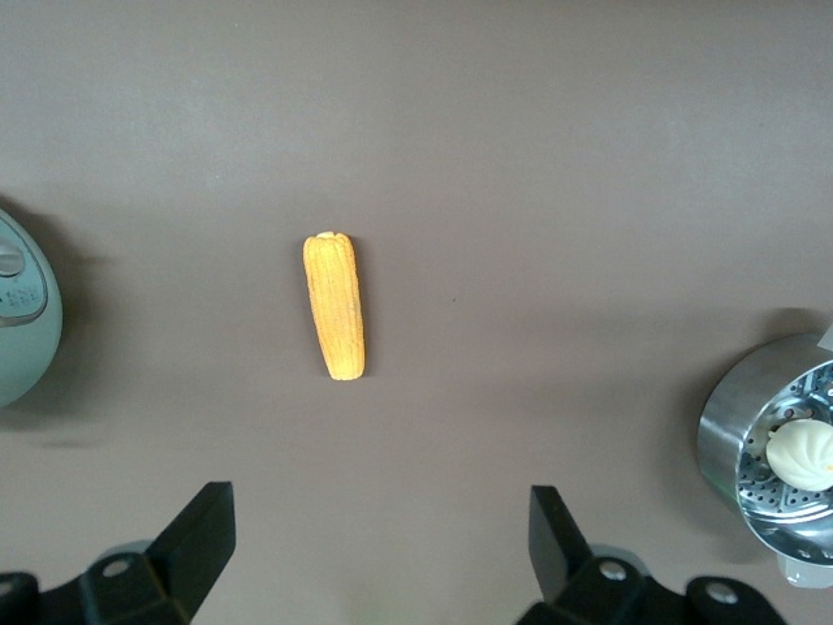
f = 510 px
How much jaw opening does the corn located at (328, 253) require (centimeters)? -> 4.9
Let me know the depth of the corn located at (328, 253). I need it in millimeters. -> 491
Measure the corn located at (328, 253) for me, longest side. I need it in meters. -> 0.152
